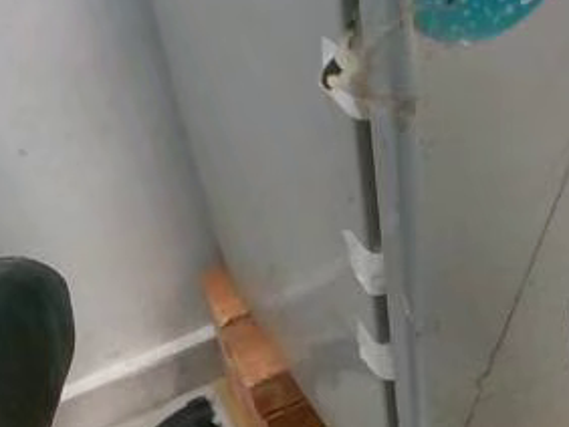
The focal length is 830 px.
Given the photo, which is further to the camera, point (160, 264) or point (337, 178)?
point (160, 264)

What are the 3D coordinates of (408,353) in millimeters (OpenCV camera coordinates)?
(69, 79, 460)

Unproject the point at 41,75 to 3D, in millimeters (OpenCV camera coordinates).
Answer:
(-235, -133, 805)

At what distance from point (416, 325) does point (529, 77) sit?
0.474 feet

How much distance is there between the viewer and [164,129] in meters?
0.879

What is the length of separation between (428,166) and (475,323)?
12.4 centimetres

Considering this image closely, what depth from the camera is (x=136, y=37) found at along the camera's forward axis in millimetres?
821

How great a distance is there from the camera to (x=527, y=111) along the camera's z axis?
37.6 centimetres

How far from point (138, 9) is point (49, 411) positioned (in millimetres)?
751

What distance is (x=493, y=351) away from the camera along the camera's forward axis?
47.7 centimetres

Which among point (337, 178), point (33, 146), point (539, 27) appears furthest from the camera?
point (33, 146)

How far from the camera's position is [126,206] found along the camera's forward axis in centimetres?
90.8

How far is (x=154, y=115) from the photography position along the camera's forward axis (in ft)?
2.845

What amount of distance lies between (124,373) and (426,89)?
0.763 m

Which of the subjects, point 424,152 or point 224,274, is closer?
point 424,152

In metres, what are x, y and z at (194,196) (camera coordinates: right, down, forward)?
(-0.101, -0.019, 0.931)

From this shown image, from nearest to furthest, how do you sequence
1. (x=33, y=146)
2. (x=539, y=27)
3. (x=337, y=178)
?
1. (x=539, y=27)
2. (x=337, y=178)
3. (x=33, y=146)

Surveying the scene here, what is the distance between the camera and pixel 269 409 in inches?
33.89

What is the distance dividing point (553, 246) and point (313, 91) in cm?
15.3

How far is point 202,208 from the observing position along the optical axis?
3.089 ft

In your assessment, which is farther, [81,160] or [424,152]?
[81,160]

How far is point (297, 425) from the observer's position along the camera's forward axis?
2.899 feet

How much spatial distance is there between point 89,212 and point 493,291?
1.823ft
